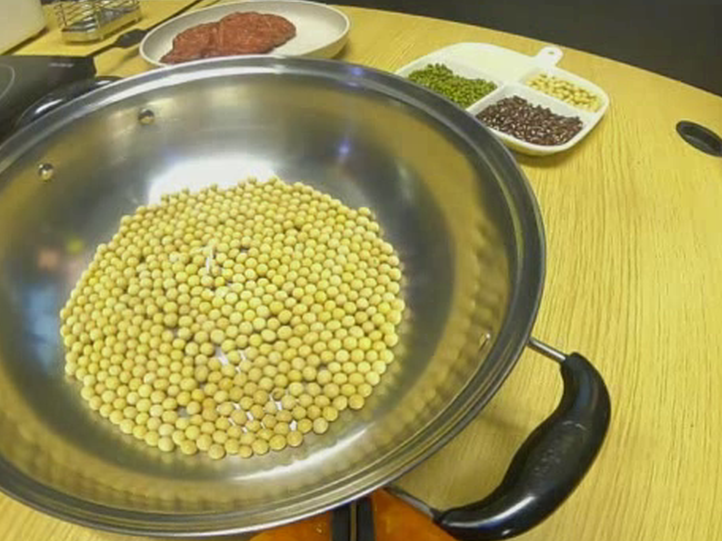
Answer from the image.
What's the camera's distance to the spot at (x=361, y=299) in centimeters? 22.5
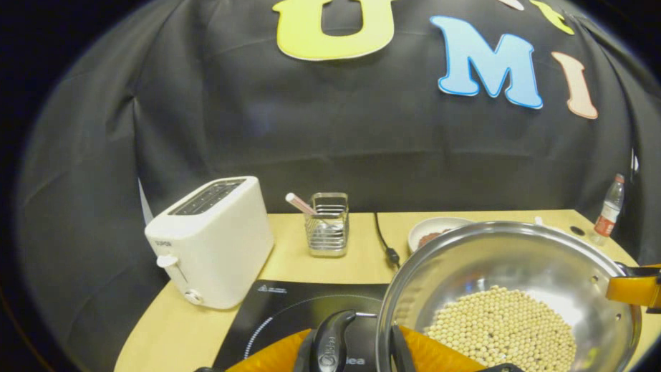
What's the camera's distance to the pale wood table at (x=185, y=326) in centimeters? 25.4
